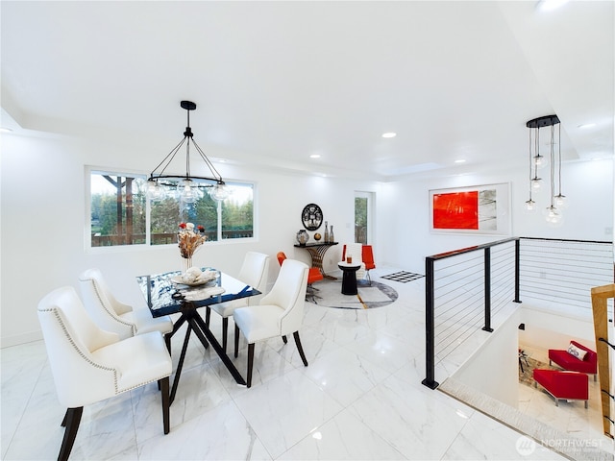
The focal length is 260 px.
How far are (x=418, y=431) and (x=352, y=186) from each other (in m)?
5.37

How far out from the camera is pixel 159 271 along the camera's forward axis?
3822 mm

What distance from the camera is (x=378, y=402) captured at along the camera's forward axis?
193 centimetres

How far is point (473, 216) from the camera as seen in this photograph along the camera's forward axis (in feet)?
17.6

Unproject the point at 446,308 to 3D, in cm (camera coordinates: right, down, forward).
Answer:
(222, 125, 409)

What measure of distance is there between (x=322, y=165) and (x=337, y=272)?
2621mm

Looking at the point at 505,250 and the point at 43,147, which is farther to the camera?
the point at 505,250

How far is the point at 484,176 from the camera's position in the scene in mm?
5199

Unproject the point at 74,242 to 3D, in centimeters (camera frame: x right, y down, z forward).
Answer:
(-291, 15, 320)

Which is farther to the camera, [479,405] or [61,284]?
[61,284]

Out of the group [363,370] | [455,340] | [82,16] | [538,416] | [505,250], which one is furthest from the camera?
[505,250]

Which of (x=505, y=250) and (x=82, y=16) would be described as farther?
(x=505, y=250)

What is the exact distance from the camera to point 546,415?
3.62 meters

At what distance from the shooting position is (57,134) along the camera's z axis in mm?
2871

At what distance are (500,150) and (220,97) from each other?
13.7ft

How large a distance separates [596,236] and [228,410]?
564cm

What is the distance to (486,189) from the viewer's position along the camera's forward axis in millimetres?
5168

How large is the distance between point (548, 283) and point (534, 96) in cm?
365

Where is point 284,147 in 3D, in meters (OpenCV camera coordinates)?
(-0.35, -1.27, 3.92)

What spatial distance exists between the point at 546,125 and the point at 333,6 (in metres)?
2.93

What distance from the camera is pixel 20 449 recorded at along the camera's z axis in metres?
1.57

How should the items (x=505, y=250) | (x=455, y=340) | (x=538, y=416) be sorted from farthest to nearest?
(x=505, y=250) > (x=538, y=416) > (x=455, y=340)

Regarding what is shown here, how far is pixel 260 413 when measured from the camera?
6.01 ft
